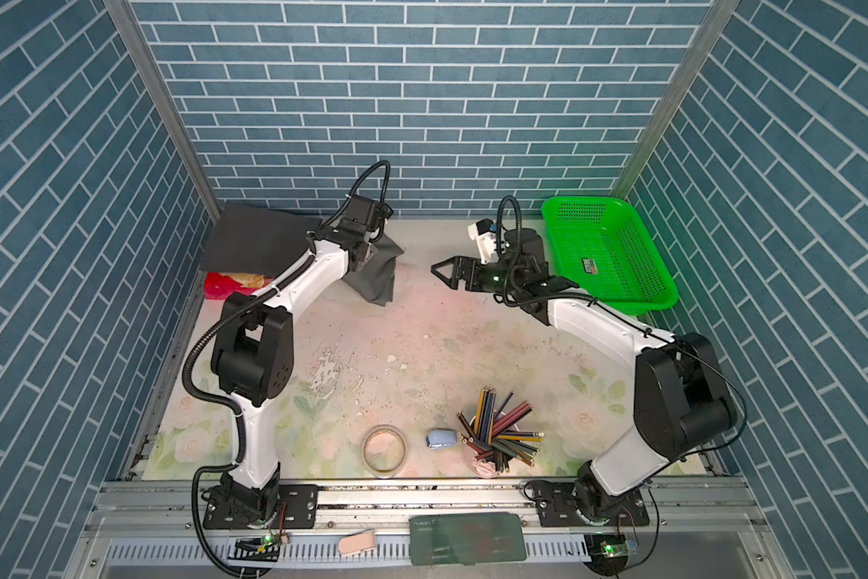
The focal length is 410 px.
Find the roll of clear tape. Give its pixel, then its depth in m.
(384, 451), 0.817 m
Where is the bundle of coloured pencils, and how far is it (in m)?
(491, 432), 0.760 m
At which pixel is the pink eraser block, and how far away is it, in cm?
(362, 540), 69.5 cm
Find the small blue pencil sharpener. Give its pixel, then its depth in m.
(435, 439), 0.799 m
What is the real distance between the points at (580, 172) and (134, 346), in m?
1.199
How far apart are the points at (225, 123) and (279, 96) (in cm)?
16.9
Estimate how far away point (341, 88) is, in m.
0.953
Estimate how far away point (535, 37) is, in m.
0.868
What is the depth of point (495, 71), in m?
0.924
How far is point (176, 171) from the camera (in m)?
1.049
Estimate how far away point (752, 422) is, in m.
0.761
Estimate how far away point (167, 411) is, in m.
0.871
